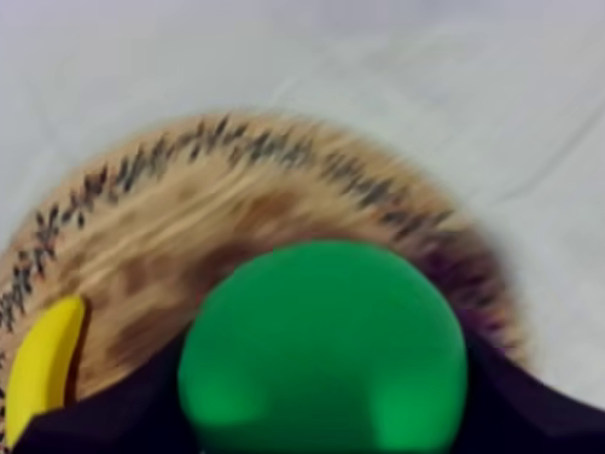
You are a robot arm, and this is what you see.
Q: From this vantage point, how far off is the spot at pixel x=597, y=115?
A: Close to 24.8 centimetres.
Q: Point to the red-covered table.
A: This photo doesn't show any red-covered table.
